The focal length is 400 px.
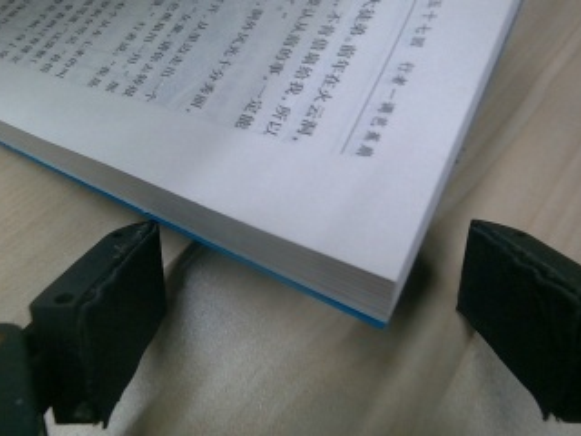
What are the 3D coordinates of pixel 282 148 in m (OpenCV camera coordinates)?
(-0.002, -0.017, 0.097)

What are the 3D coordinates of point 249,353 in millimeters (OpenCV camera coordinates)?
(-11, 35, 103)

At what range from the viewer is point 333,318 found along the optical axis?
0.108 metres

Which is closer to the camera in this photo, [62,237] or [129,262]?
[129,262]

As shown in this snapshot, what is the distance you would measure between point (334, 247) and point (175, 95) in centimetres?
6.8

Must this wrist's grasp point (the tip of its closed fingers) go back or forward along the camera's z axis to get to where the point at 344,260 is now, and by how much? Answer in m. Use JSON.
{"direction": "back", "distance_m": 0.034}

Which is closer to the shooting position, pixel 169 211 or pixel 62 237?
pixel 169 211

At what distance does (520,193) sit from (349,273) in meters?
0.080

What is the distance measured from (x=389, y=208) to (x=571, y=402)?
0.147ft

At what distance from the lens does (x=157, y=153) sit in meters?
0.101

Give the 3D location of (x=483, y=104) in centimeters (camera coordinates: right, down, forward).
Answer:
(6.9, -4.1, 14.4)

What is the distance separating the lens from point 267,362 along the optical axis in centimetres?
10.2

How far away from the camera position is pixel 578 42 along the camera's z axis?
160 millimetres

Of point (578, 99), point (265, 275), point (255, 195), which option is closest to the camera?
point (255, 195)

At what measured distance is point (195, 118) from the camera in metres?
0.106

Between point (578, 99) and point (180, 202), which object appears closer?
point (180, 202)

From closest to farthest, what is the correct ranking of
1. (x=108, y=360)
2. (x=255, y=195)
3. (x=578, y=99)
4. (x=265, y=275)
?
1. (x=108, y=360)
2. (x=255, y=195)
3. (x=265, y=275)
4. (x=578, y=99)

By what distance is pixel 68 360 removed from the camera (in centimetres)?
5.9

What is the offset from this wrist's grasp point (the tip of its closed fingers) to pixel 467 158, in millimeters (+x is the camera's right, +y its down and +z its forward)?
(54, -27, 20)

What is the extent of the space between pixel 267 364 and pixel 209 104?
72mm

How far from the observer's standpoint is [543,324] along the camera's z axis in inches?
2.71

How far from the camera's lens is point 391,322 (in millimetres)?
108

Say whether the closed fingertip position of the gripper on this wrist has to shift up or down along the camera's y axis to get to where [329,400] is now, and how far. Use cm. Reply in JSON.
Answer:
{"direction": "down", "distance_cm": 3.8}

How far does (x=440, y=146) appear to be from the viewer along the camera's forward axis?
9.1 cm

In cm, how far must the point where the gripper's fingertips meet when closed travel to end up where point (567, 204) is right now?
8.4

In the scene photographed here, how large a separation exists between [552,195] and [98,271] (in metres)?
0.133

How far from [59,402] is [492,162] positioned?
136 millimetres
